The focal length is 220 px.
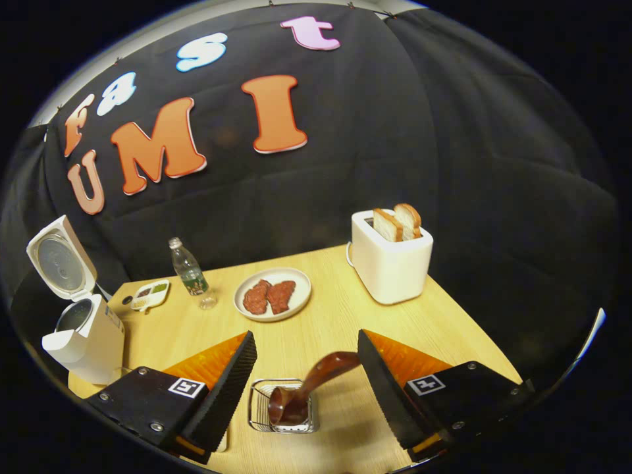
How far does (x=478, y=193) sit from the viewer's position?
545 millimetres

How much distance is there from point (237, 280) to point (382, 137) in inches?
28.08

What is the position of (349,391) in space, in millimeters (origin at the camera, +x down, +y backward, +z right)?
(280, -247, 60)

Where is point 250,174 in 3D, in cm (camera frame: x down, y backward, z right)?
(-22.1, -59.9, -19.9)

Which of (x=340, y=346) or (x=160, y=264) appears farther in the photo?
(x=160, y=264)

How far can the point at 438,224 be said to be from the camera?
751 millimetres

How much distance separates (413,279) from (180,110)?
840mm

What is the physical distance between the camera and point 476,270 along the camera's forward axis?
0.610m

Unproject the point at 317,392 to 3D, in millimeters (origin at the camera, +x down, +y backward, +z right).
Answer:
(286, -253, 8)

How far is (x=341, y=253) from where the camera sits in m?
0.686

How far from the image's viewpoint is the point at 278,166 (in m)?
0.605

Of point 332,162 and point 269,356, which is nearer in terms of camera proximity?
point 269,356

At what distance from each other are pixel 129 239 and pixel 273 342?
28.29 inches

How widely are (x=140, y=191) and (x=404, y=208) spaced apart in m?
0.812

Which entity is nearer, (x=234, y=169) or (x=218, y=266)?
(x=234, y=169)

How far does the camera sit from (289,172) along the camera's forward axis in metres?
0.620

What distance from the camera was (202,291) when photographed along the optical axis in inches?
18.85

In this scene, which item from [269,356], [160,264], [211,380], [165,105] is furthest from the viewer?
[160,264]

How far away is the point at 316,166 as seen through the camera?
0.625 meters

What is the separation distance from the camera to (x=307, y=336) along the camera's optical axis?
15.09 inches

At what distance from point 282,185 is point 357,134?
0.311 metres

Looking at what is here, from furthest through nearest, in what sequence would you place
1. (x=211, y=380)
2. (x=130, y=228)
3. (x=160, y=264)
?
(x=160, y=264) → (x=130, y=228) → (x=211, y=380)

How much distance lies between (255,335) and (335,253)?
392 millimetres
